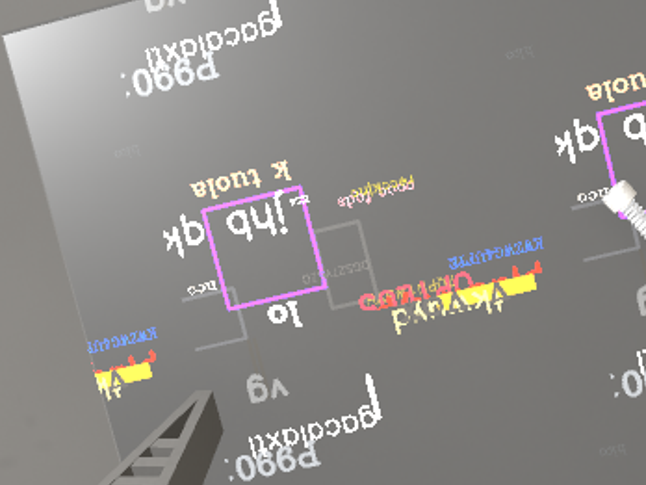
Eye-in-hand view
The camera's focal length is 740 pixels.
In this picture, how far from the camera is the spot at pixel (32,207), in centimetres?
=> Estimated at 16.2 centimetres.
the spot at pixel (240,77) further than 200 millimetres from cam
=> Nope.
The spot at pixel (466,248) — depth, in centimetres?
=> Close to 11.5 centimetres.
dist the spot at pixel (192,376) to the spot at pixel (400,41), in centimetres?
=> The distance is about 6.4 centimetres.
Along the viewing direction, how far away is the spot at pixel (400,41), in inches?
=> I'd estimate 4.5 inches.
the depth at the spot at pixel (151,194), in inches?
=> 5.0 inches.
